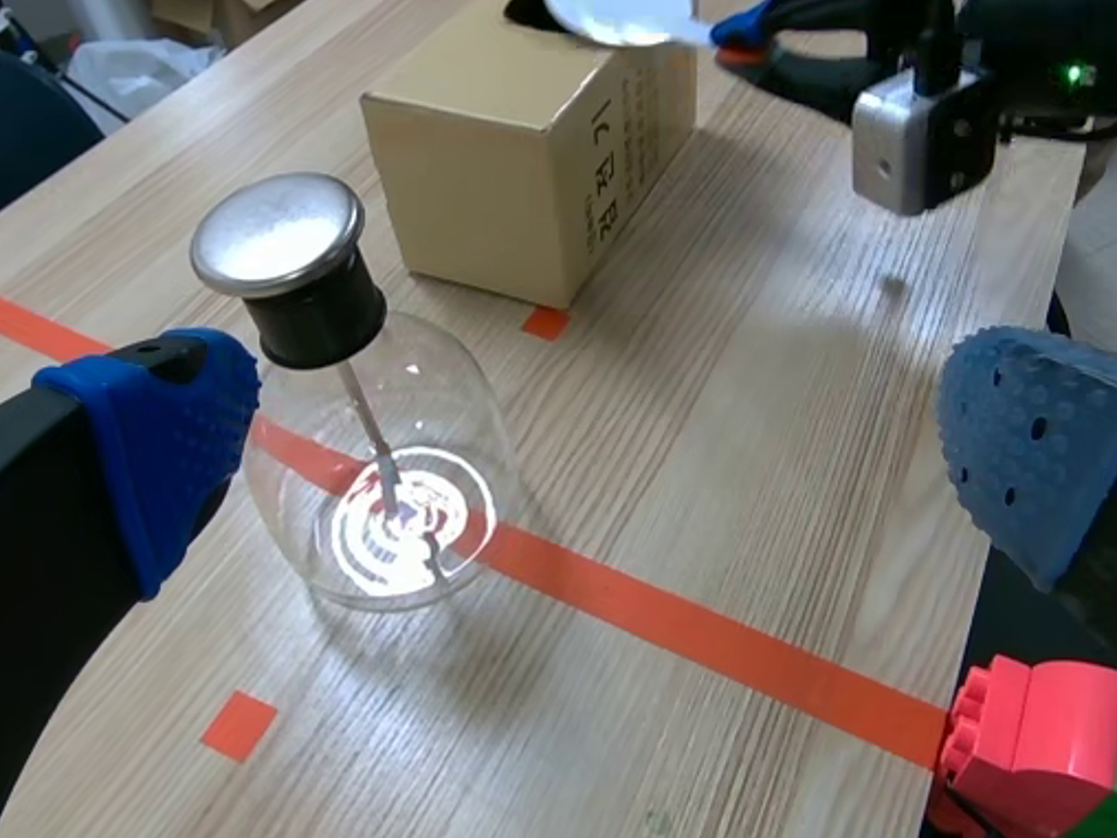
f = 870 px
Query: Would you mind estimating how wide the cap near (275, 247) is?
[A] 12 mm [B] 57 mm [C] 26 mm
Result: B
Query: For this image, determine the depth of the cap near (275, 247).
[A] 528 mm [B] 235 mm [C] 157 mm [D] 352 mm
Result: B
